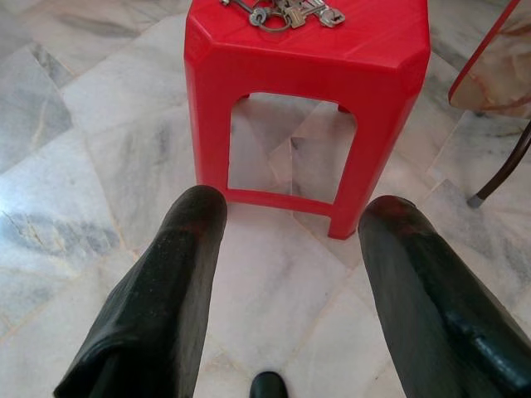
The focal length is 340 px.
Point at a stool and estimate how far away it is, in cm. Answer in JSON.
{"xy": [307, 59], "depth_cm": 34.2}
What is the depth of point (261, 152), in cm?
82.6
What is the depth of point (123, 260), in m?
0.699
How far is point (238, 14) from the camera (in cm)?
35.8
